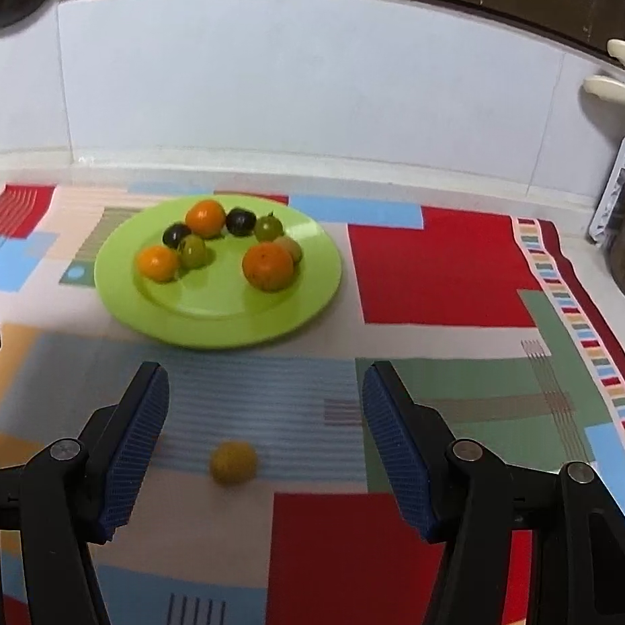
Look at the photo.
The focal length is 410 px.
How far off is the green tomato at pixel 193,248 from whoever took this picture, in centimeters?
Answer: 35.9 cm
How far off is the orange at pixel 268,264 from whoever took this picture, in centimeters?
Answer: 33.4 cm
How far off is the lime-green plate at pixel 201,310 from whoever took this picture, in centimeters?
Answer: 33.0 cm
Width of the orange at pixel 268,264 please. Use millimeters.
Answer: 42 mm
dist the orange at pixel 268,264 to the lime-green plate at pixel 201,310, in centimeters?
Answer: 6.6 cm
